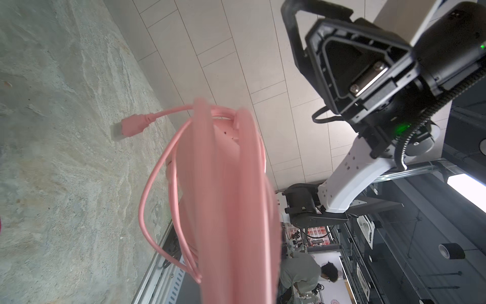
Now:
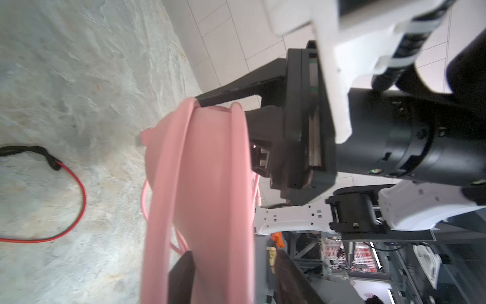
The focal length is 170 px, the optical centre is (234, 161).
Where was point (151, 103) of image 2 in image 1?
[86, 102]
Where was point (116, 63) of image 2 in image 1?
[33, 55]
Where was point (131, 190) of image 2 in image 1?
[66, 203]
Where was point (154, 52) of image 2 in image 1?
[86, 43]
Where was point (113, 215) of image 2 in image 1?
[43, 234]
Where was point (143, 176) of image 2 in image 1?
[83, 185]
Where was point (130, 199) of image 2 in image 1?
[66, 213]
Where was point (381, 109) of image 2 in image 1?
moved
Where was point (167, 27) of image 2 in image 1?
[103, 15]
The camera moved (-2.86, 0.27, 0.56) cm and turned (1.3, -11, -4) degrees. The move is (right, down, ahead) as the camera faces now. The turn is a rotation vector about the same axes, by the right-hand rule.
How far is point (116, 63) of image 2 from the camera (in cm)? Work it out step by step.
Same point in image 1: (33, 55)
Lens distortion: small, but non-square pixels can throw off triangulation
Estimated depth ≈ 35.7 cm
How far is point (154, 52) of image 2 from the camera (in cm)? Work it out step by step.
Same point in image 1: (86, 43)
Lens distortion: small, but non-square pixels can throw off triangulation
Estimated depth ≈ 45.1 cm
